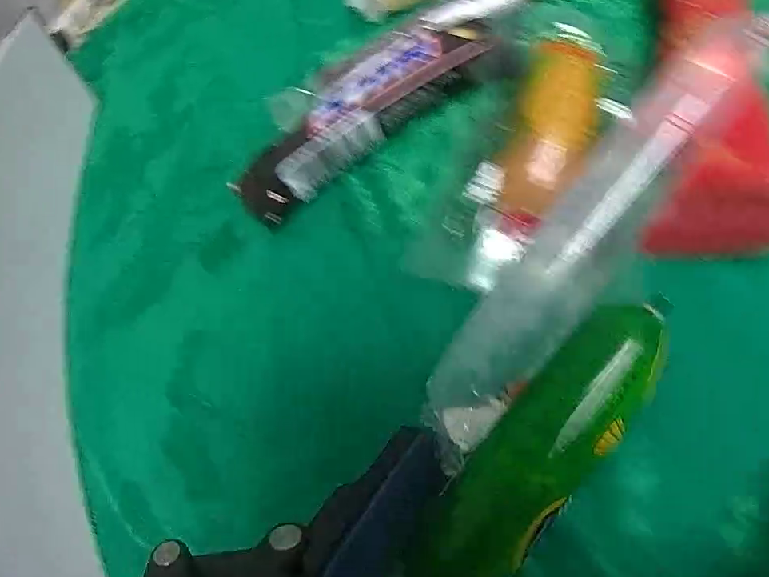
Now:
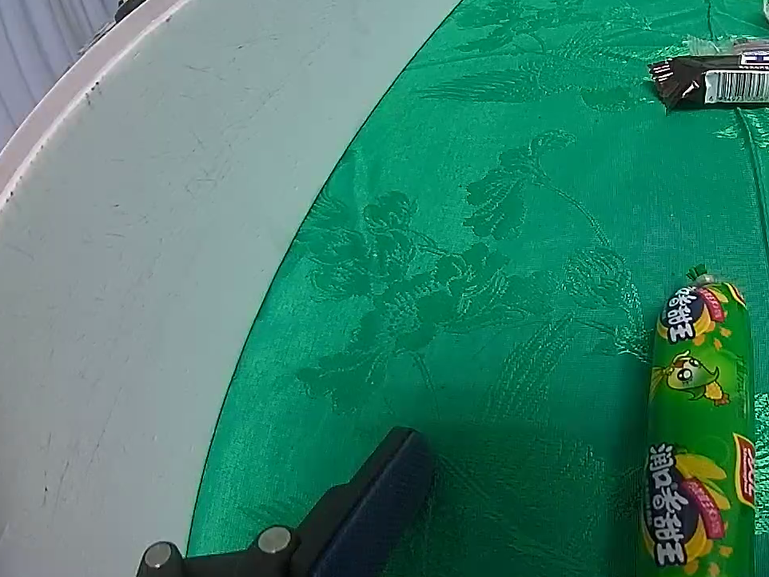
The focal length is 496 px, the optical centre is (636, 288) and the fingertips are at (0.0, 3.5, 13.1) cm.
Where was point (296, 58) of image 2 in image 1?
out of view
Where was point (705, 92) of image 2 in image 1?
[293, 193]
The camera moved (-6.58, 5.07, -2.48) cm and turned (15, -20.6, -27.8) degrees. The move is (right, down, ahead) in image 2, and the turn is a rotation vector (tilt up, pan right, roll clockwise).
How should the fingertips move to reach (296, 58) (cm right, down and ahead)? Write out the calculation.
Match in image 1: out of view, so can't triangulate
Estimated depth ≈ 13.8 cm
Right of the camera ≈ -12.7 cm
Down from the camera ≈ -8.6 cm
Offset = (right, down, depth) - fingertips = (-12.7, -8.6, 13.8) - (0.0, 3.5, 13.1) = (-12.7, -12.1, 0.7) cm
Between the fingers? no
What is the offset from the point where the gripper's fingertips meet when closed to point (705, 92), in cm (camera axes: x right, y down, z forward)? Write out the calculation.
Match in image 1: (293, 193)
Lens distortion: too large to triangulate
Estimated depth ≈ 18.5 cm
Right of the camera ≈ 2.8 cm
Down from the camera ≈ -7.8 cm
Offset = (right, down, depth) - fingertips = (2.8, -7.8, 18.5) - (0.0, 3.5, 13.1) = (2.8, -11.3, 5.4) cm
Between the fingers? no
